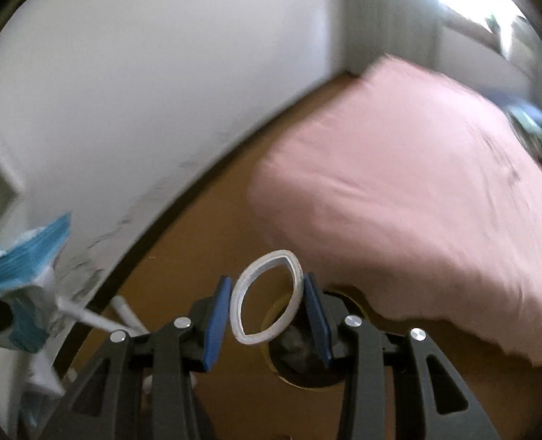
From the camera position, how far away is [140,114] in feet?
2.161

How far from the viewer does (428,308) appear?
36.7cm

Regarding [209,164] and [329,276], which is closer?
[329,276]

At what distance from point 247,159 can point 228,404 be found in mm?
1192

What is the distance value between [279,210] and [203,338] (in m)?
0.413

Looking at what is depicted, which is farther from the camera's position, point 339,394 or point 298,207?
point 339,394

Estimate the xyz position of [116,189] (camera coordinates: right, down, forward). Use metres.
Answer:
(-0.610, -0.128, 0.712)

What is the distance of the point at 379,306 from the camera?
434 mm

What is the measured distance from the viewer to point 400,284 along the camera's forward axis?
352mm

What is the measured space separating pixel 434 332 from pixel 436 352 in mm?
816

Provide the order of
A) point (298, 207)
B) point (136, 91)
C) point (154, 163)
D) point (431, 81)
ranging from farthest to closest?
point (431, 81) → point (154, 163) → point (136, 91) → point (298, 207)

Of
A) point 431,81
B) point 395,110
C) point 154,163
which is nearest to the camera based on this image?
point 395,110

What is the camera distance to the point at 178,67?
678 mm

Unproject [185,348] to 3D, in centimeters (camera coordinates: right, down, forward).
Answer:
(-3.0, 4.5, 6.4)

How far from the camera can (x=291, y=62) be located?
124.7 cm

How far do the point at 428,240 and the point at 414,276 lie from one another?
74 millimetres

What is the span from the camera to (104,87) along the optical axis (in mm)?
474

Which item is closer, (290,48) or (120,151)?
(120,151)

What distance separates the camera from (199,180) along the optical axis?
3.565ft

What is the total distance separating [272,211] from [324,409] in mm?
627

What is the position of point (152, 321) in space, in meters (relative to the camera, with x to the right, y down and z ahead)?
(-0.471, 0.399, 0.717)

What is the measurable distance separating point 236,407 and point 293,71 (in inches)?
73.65

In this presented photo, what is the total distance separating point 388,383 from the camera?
493 mm
